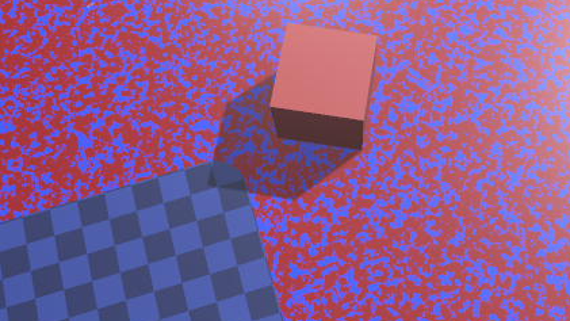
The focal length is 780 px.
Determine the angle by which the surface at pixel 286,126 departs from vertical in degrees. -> 0 degrees
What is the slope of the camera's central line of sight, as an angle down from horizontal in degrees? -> 72 degrees
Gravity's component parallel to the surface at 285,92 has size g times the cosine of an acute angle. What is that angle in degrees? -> 90 degrees
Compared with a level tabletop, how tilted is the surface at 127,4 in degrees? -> 0 degrees
